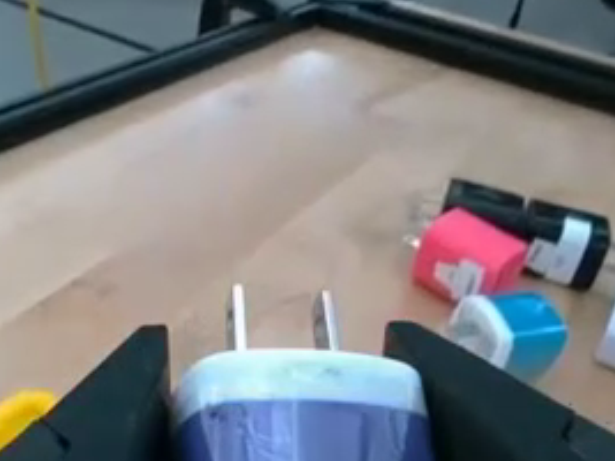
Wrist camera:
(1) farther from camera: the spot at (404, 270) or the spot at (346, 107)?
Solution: the spot at (346, 107)
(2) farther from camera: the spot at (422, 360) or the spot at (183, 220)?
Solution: the spot at (183, 220)
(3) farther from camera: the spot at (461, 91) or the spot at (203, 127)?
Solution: the spot at (461, 91)
